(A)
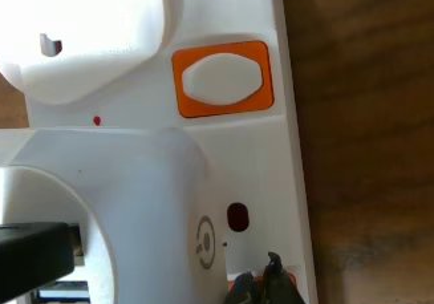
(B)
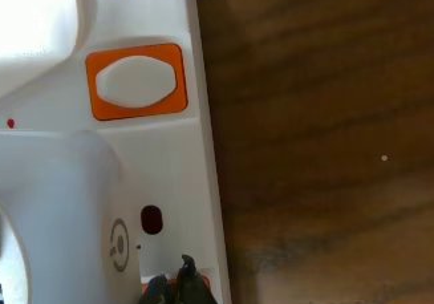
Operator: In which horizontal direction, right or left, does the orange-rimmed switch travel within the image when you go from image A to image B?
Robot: Left
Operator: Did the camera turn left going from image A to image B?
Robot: No
